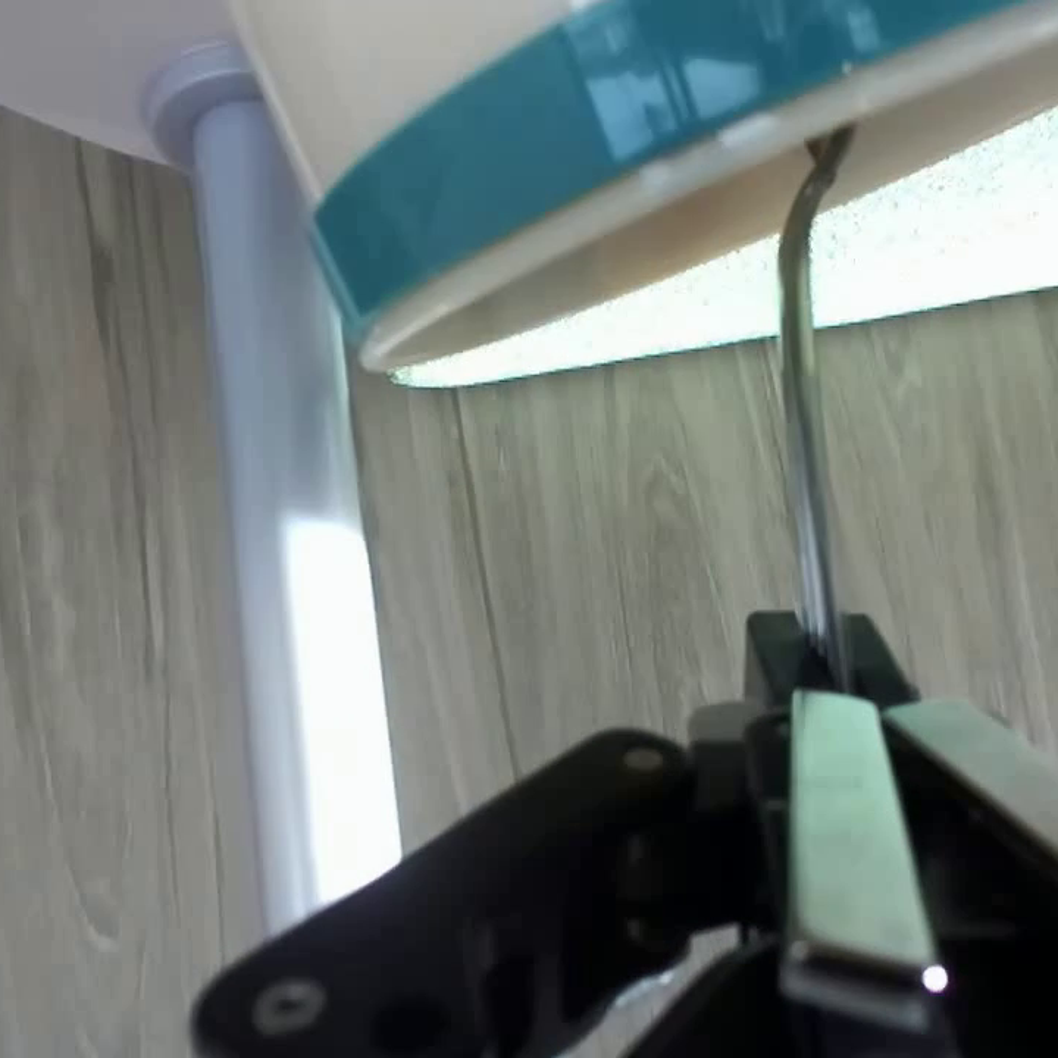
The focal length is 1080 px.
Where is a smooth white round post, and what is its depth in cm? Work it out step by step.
Position in the image: (304, 589)
Opposite edges: (228, 492), (356, 473)
Apparent span = √((356 − 228)² + (492 − 473)²) = 129 px
Real span ≈ 2.2 cm
Distance = focal length × real span / apparent span = 1080 × 2.2 / 129 = 18.4 cm
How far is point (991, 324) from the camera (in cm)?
67.4
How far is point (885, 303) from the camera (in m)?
0.654
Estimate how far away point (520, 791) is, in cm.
10.9
